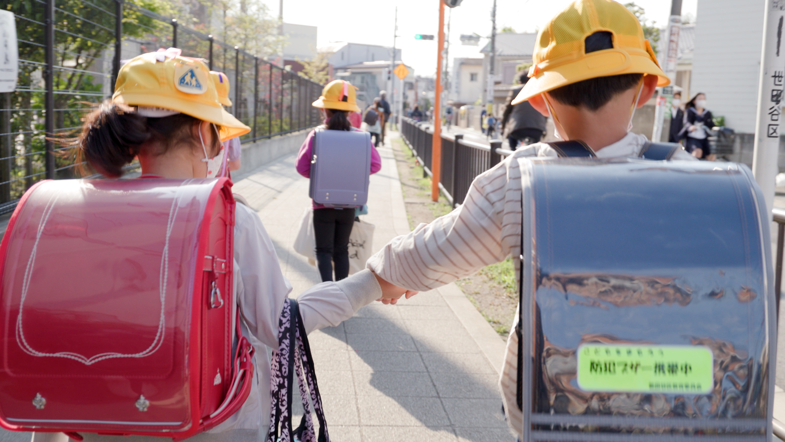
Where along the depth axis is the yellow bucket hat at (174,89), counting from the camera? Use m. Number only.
1.70
